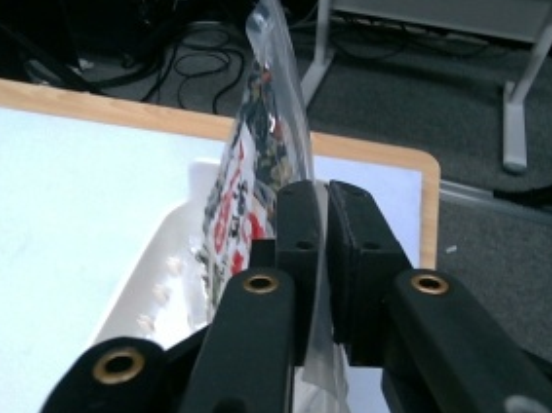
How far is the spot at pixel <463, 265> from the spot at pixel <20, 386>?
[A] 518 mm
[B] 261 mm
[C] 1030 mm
[C]
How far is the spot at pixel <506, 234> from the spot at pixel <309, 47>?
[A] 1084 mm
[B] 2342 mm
[A]
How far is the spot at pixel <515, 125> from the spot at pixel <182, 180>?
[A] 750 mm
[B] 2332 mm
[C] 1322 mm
[C]
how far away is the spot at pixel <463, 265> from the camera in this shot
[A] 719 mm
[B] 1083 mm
[B]
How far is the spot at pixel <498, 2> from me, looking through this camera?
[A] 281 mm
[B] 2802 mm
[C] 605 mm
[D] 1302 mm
[D]
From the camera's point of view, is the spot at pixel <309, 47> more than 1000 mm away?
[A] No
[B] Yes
[B]
